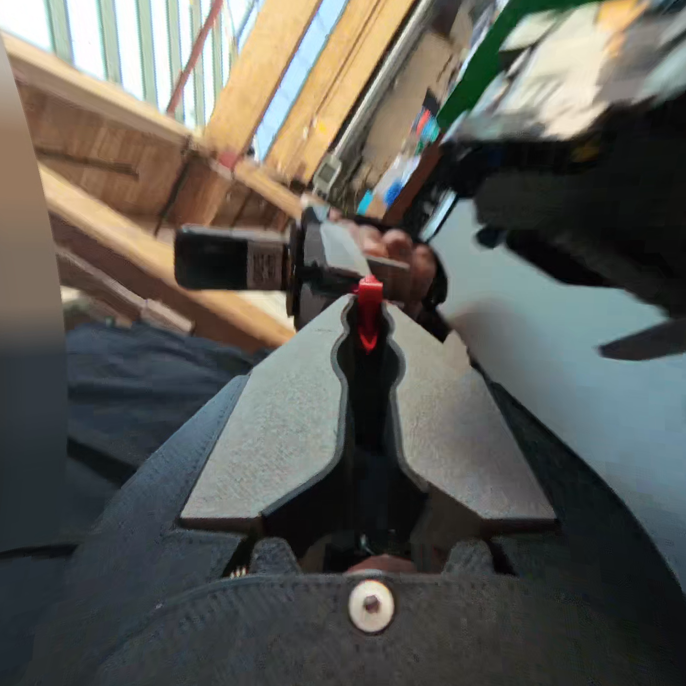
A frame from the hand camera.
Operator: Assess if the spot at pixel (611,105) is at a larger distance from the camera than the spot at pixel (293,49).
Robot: No.
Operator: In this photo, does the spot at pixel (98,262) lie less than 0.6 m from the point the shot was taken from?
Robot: No.
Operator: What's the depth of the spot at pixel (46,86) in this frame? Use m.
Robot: 3.09 m.
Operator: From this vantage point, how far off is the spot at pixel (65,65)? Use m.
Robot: 3.41 m.
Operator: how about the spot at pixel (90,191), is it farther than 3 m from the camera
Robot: Yes.
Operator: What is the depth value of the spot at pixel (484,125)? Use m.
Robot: 0.07 m.
